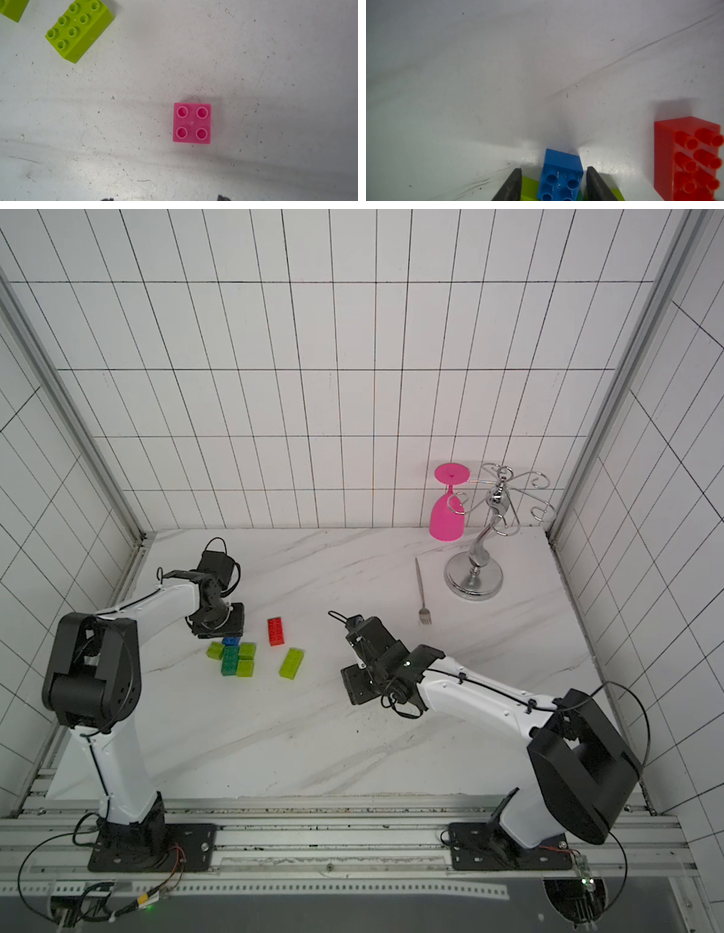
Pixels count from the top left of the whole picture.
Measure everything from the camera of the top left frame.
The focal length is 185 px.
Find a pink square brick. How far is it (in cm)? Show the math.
Position in the image: (191, 123)
Edge pixels: (173, 123), (211, 124)
Apparent size = sqrt((211 - 173)^2 + (124 - 123)^2) = 38 px
Actual size: about 3.2 cm
Depth = focal length * actual size / apparent size = 185 * 3.2 / 38 = 15.6 cm
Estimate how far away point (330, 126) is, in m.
0.158
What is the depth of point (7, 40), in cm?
21.7
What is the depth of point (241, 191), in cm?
16.5
